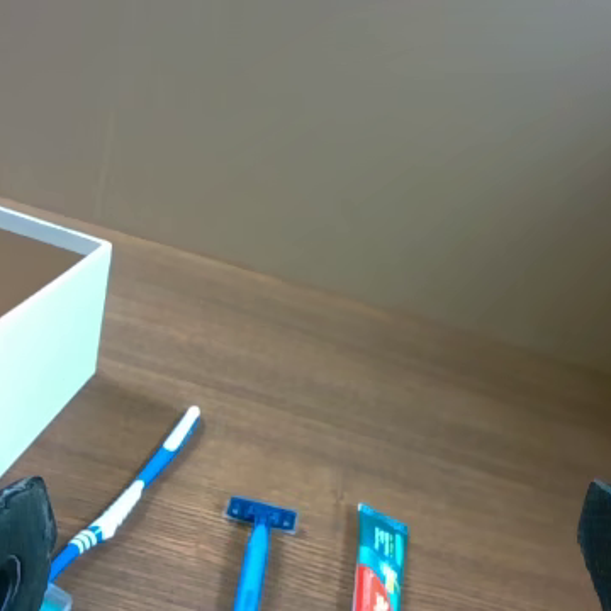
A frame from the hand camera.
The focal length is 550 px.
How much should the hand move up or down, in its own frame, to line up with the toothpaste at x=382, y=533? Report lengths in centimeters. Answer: It's 18.9 cm down in the gripper's frame.
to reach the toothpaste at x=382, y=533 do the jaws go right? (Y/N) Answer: Y
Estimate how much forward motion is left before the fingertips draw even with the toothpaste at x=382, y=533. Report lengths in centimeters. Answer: Roughly 16.9 cm ahead of the tips.
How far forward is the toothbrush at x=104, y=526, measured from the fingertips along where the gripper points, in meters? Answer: 0.131 m.
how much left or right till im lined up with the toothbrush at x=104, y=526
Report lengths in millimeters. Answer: My estimate is 114 mm left.
